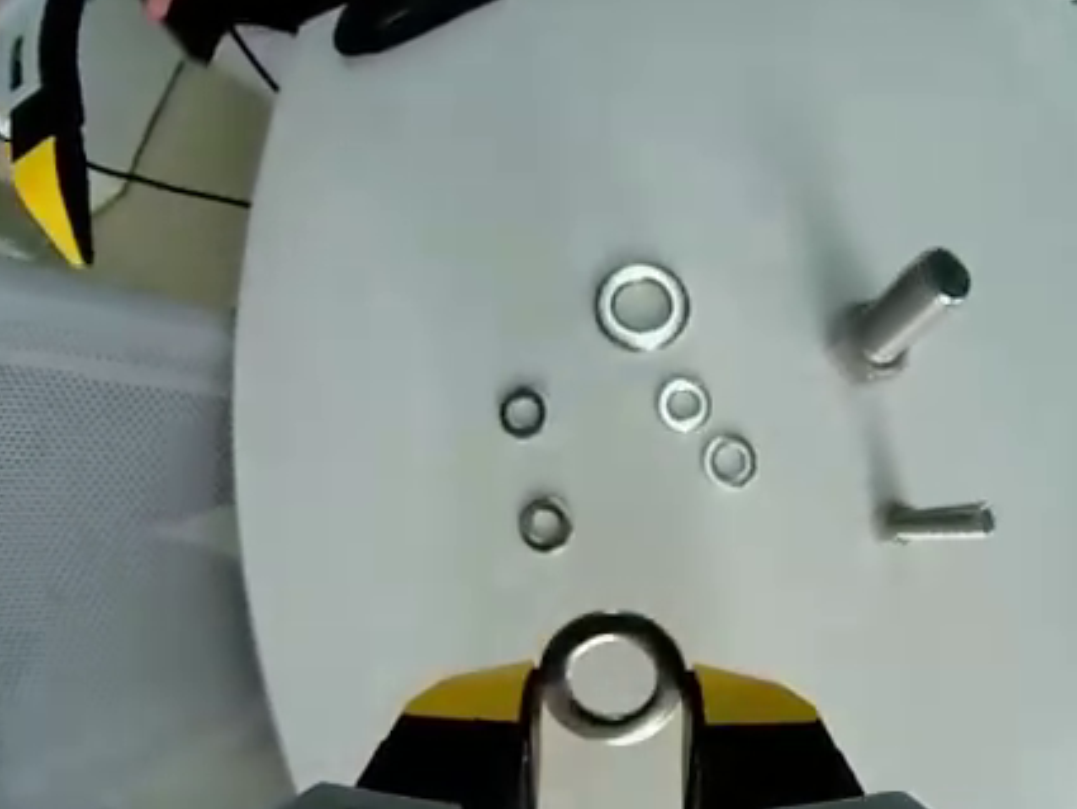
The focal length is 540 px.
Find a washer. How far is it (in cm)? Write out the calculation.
Position in the image: (632, 275)
Opposite edges: (596, 308), (688, 308)
Apparent size = 688 − 596 = 92 px
Real size ≈ 3.4 cm
Distance from the camera = focal length × real size / apparent size = 540 × 3.4 / 92 = 20.0 cm
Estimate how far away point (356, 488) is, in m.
0.20
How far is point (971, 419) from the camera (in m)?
0.18
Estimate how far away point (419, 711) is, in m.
0.08
